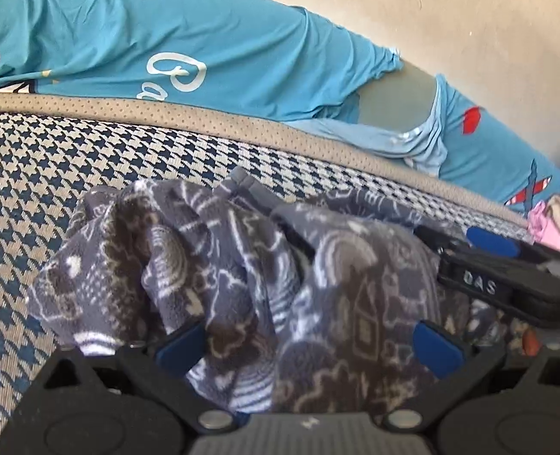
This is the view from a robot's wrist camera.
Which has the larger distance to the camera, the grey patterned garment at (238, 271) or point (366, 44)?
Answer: point (366, 44)
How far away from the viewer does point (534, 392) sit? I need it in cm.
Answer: 5.1 centimeters
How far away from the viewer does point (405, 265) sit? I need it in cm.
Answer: 14.9 centimeters
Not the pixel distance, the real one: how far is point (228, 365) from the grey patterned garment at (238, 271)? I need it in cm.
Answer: 4.5 centimeters
